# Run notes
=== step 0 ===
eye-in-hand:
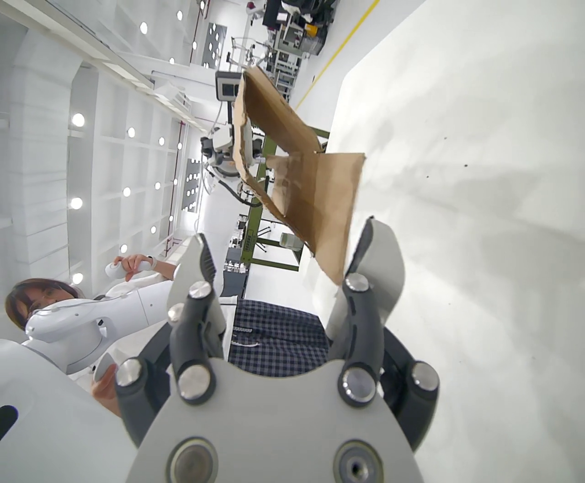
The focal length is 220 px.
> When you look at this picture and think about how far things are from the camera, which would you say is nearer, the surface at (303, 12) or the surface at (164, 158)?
the surface at (303, 12)
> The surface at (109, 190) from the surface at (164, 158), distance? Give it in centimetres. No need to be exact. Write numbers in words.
two hundred twenty-two centimetres
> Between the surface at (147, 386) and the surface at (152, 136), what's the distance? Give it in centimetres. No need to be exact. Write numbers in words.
seven hundred twenty-eight centimetres
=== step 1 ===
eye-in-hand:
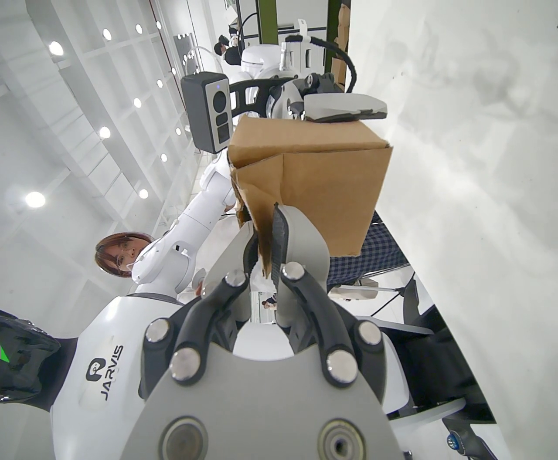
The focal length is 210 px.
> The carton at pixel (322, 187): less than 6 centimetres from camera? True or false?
false
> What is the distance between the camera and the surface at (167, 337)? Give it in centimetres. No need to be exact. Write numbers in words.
seven centimetres
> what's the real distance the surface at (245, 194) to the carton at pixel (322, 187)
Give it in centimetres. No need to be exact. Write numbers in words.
five centimetres
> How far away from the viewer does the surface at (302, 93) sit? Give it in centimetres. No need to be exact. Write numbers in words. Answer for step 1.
nineteen centimetres
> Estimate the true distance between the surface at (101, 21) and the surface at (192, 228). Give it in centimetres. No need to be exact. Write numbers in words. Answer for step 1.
six hundred thirty-six centimetres
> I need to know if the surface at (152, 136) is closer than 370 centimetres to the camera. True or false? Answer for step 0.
false
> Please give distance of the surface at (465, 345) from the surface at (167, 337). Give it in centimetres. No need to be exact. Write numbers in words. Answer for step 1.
thirty-six centimetres
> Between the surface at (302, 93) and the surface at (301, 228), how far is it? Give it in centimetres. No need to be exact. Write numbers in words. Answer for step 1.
fifteen centimetres
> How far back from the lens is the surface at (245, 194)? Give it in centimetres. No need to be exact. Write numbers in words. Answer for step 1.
twelve centimetres
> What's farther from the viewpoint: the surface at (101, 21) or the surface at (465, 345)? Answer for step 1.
the surface at (101, 21)
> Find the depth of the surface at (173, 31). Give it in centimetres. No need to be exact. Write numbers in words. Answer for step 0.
five hundred eleven centimetres
